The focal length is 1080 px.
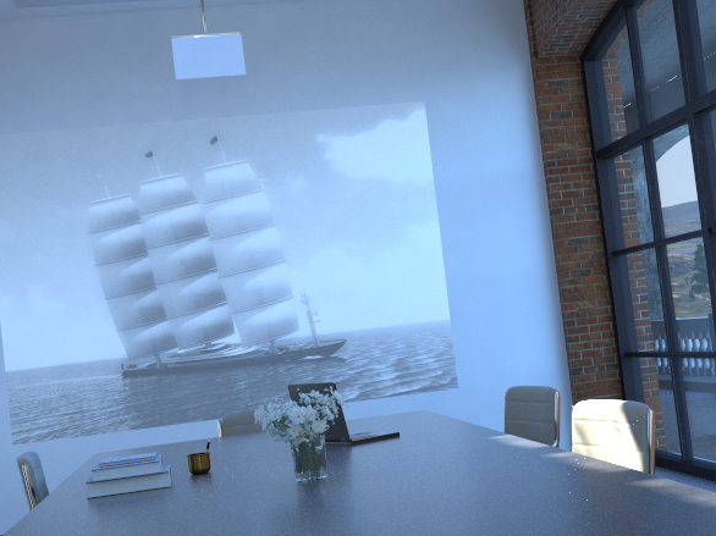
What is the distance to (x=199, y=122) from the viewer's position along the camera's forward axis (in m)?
8.62

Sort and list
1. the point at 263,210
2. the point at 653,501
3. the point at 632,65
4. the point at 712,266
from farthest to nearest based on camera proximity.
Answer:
the point at 263,210 → the point at 632,65 → the point at 712,266 → the point at 653,501

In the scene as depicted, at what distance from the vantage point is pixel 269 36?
8.74m

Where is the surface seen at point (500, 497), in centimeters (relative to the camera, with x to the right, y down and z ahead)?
(38, 61, 285)

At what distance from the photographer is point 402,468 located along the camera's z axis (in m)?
3.69

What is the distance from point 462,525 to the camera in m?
2.52

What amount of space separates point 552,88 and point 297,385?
16.1ft

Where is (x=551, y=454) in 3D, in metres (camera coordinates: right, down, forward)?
(0.64, 0.62, 3.57)

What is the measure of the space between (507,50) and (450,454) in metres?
5.74

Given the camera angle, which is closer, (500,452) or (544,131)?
(500,452)

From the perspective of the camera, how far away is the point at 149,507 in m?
3.48

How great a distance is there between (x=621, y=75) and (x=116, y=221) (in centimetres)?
408

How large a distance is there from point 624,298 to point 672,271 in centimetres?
99

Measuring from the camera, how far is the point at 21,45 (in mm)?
8480

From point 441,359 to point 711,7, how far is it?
344 cm

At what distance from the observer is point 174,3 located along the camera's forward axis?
8506 millimetres

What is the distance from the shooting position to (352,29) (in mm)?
8837

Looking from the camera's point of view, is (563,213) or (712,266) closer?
(712,266)

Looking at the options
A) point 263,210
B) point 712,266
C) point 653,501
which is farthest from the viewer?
point 263,210

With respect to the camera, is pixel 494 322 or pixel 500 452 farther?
pixel 494 322

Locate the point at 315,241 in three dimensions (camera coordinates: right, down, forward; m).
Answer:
(-0.33, -0.21, 8.66)

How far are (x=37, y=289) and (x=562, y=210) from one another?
420cm

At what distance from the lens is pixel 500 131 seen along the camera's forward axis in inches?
352
